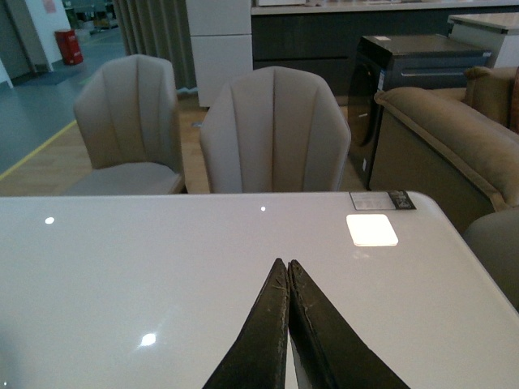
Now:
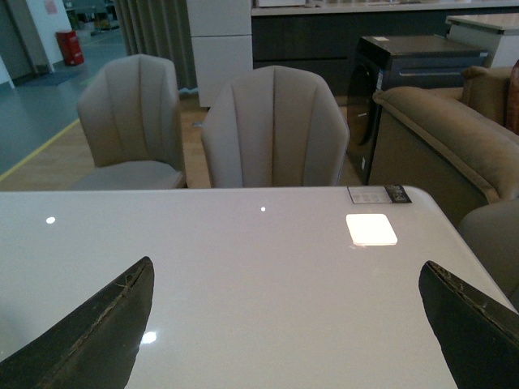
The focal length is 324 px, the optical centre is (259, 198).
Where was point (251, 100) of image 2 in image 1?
[251, 102]
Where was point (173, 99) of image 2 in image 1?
[171, 100]
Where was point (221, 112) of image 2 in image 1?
[220, 114]
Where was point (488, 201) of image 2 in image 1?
[493, 205]
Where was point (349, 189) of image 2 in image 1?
[351, 194]
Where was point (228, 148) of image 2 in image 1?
[227, 151]
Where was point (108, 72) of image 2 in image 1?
[105, 72]
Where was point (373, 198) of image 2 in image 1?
[376, 205]
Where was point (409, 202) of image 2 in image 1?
[414, 208]
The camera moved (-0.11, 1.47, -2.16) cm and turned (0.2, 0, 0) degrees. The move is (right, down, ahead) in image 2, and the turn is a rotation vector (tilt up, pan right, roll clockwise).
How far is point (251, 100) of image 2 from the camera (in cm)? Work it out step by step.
In image 1: (251, 102)
Lens distortion: small
With the camera's turn undone = (251, 102) rotated by (-0.2, 0, 0) degrees = (251, 103)
Shift in y = 103 - 100 = 3 px, too small to triangulate
Depth ≈ 100.9 cm
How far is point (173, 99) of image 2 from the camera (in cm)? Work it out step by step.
In image 1: (171, 100)
Lens distortion: small
With the camera's turn undone = (171, 100) rotated by (-0.2, 0, 0) degrees = (171, 101)
Shift in x = 171 - 173 = -2 px, too small to triangulate
Depth ≈ 133.0 cm
